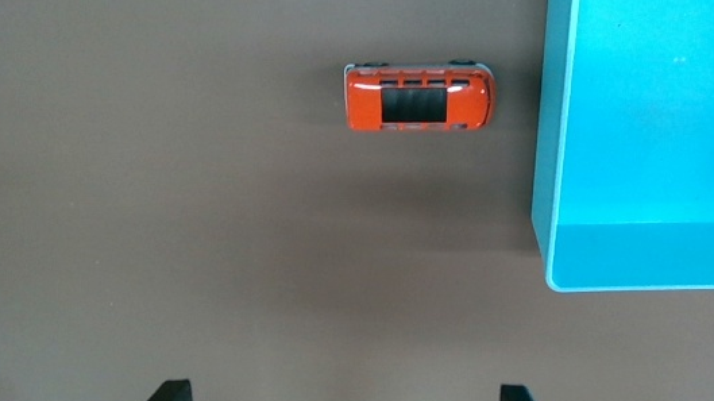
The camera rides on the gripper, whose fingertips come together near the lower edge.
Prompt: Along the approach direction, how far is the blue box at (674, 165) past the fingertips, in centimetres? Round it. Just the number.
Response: 32

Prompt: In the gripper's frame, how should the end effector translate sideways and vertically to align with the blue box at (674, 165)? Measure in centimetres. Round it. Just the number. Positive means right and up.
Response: [28, 6]

